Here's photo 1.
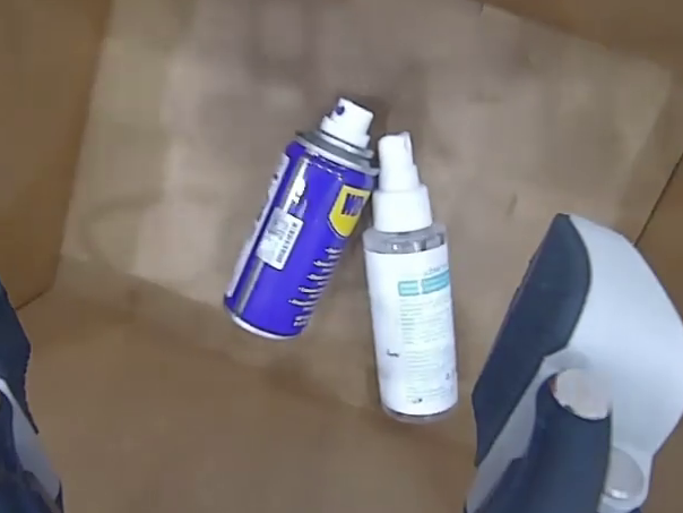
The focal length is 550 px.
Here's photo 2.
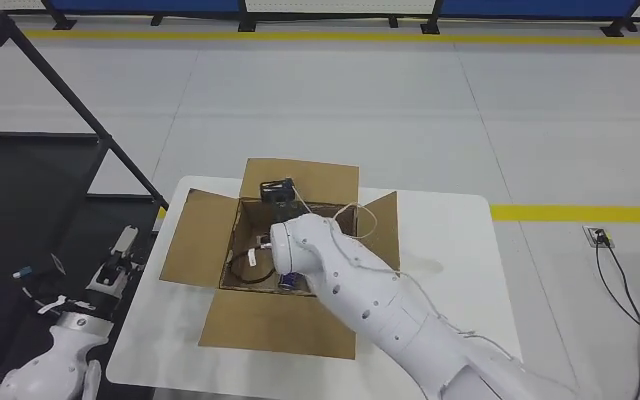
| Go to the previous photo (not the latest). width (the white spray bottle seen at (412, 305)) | 38 mm. |
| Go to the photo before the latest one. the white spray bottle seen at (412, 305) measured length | 136 mm. |
